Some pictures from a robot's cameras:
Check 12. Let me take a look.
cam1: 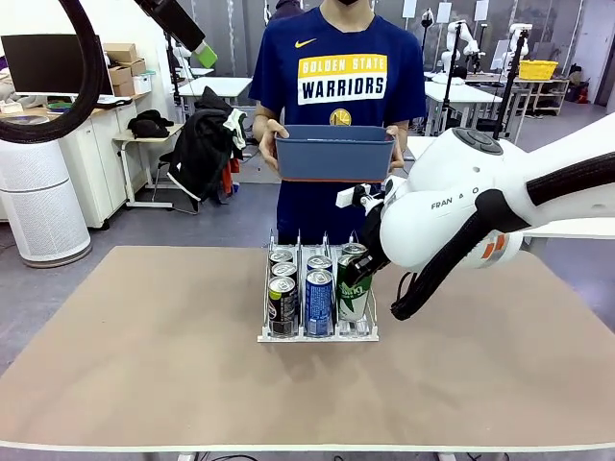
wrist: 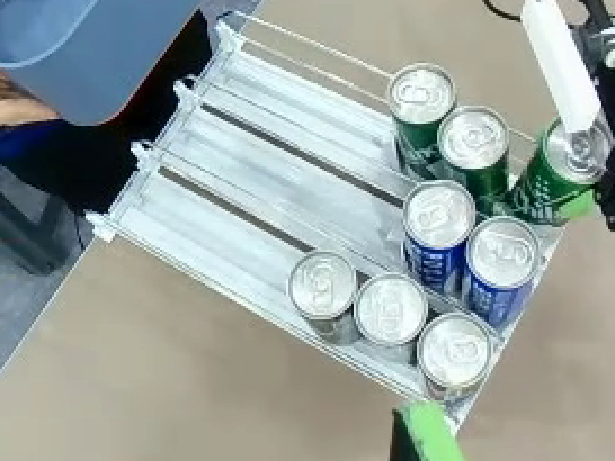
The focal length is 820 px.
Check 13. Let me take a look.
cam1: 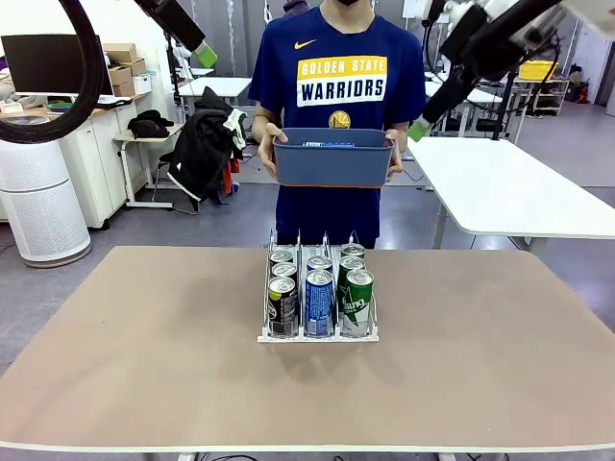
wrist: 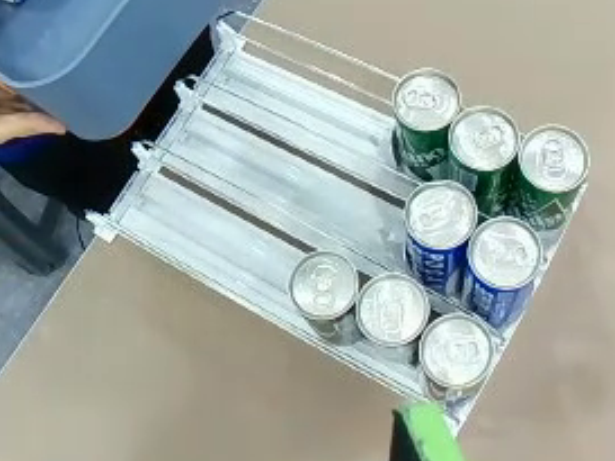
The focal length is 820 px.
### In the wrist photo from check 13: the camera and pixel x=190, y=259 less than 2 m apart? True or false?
true

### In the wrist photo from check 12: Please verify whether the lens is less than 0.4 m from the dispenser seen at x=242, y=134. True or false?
false

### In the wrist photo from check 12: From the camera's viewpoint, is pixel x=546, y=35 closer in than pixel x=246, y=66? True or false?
true

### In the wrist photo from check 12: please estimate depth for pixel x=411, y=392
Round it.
about 0.66 m

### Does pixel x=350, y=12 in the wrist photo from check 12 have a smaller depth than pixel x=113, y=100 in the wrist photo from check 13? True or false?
false

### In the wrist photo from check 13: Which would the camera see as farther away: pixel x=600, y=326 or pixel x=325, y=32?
pixel x=325, y=32

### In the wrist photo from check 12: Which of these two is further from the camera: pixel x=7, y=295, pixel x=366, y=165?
pixel x=7, y=295

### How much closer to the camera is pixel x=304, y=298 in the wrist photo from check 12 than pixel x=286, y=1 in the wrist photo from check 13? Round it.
0.23 m

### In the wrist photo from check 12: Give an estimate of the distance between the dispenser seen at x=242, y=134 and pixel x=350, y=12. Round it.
about 0.17 m

